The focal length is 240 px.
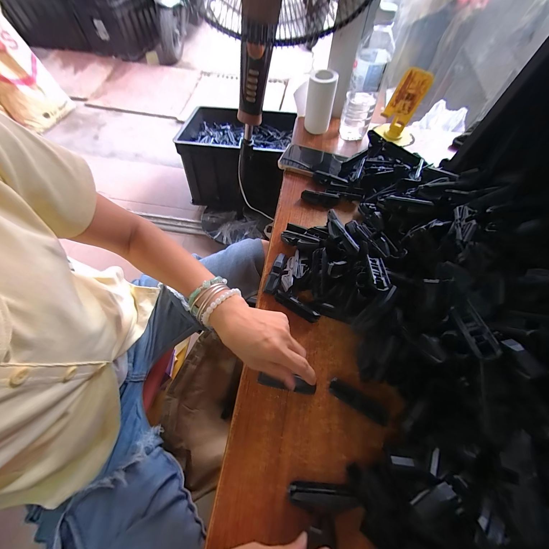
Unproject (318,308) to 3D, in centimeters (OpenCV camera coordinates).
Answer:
(6.5, 5.0, 35.3)

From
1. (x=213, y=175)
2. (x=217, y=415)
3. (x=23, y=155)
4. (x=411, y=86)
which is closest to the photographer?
(x=23, y=155)

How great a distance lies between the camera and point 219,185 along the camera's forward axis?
3.892ft

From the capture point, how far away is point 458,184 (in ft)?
1.176

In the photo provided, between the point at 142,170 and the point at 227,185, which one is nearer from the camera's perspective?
the point at 227,185

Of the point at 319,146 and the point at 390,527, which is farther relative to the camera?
the point at 319,146

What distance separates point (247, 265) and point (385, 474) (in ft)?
1.166

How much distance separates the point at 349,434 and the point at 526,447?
16.0 centimetres

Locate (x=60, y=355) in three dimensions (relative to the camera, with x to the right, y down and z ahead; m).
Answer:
(-0.191, 0.072, 0.212)

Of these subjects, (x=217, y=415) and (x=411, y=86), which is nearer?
(x=411, y=86)

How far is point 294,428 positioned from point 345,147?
59.2 cm

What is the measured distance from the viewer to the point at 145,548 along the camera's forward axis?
0.299m

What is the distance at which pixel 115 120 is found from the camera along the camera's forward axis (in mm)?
1650

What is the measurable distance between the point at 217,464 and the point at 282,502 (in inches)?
12.71

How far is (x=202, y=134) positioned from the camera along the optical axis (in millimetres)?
1121

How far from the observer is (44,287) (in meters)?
0.192

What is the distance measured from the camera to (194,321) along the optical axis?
1.480 ft

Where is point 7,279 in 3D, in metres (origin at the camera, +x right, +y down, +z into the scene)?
(-0.190, 0.004, 0.168)

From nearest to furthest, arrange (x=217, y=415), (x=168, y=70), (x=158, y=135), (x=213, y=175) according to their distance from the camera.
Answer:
(x=217, y=415)
(x=213, y=175)
(x=158, y=135)
(x=168, y=70)

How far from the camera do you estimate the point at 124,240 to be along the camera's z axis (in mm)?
319

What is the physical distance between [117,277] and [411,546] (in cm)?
53.3

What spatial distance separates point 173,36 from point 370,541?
2.692 m

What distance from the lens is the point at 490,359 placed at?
0.716 feet
